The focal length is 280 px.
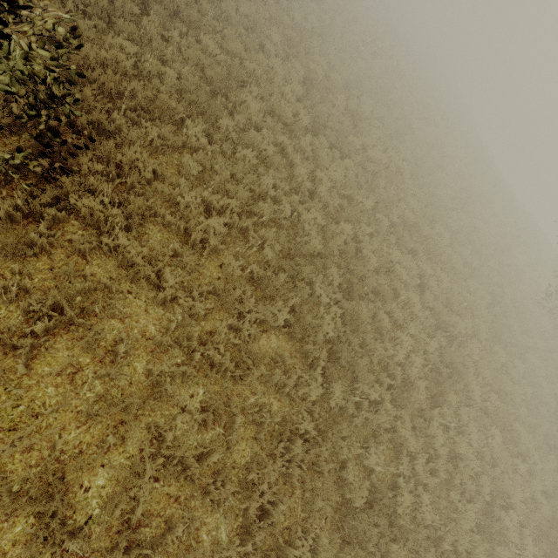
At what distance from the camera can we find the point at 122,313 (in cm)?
394

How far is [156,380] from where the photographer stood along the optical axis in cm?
386

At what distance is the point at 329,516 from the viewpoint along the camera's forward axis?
416 centimetres

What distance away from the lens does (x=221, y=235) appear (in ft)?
17.7

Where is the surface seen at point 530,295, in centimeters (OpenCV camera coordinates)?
(1298, 83, 1440)

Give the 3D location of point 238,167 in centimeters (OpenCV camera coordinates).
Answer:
(-91, -251, 629)

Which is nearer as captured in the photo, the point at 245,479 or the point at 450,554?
the point at 245,479

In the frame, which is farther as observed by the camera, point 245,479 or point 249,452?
point 249,452

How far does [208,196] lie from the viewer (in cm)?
541

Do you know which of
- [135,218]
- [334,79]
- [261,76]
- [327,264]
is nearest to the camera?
[135,218]

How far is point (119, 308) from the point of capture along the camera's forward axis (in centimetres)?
398

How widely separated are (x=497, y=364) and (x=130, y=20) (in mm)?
14056

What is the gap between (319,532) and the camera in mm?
3912

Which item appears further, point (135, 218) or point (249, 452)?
point (135, 218)

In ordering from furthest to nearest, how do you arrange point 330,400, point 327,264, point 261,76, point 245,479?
point 261,76 > point 327,264 > point 330,400 > point 245,479

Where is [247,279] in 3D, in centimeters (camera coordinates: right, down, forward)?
(-63, 1, 553)

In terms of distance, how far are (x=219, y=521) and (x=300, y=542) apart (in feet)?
3.54

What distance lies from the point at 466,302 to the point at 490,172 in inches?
881

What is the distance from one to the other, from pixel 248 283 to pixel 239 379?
189 centimetres

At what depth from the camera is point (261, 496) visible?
3.91 m
